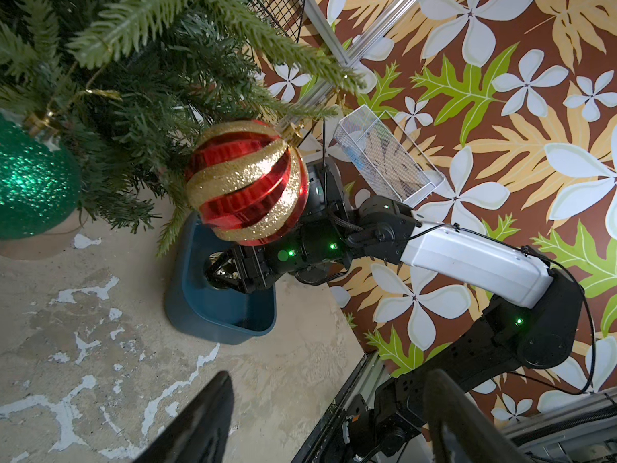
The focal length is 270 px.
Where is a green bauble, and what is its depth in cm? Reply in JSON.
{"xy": [12, 182], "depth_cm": 11.8}
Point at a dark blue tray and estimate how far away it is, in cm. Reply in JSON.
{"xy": [232, 315], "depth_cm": 46.1}
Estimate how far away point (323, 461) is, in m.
0.45
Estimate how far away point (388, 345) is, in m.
0.80
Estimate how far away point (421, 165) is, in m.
0.75
